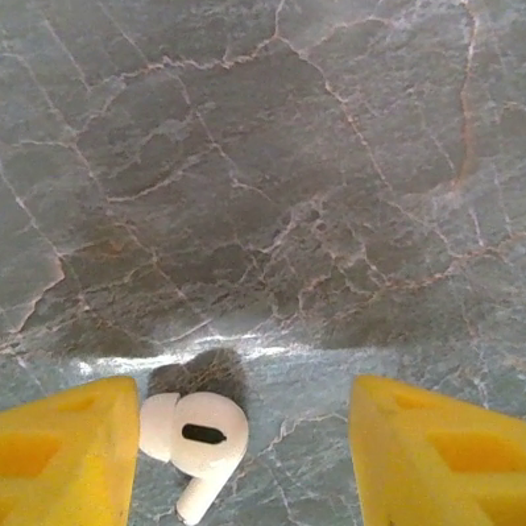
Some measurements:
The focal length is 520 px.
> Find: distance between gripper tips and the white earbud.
Close to 0.6 in.
